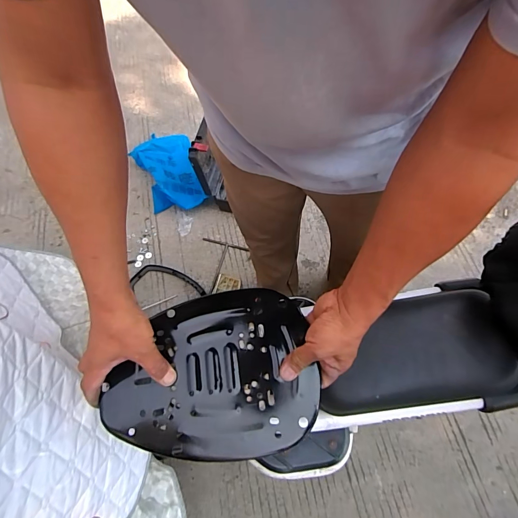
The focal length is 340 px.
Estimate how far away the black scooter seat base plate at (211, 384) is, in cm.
46.9
